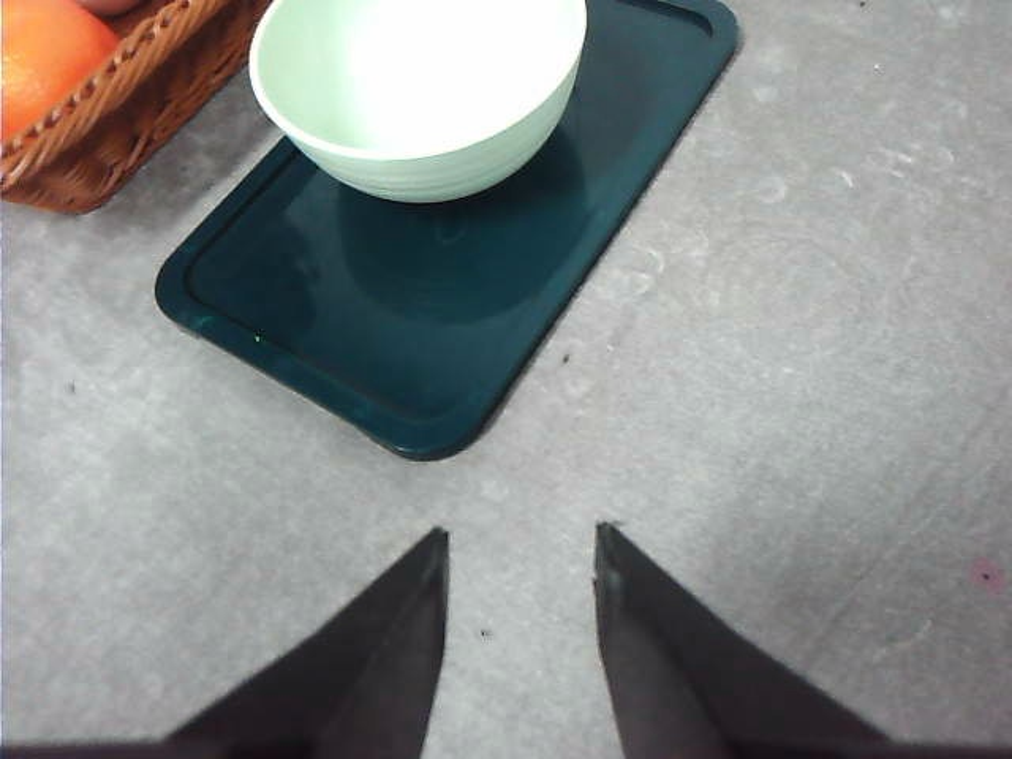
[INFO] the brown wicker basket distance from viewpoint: 30.4 cm
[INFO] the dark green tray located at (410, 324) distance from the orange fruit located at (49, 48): 19.4 cm
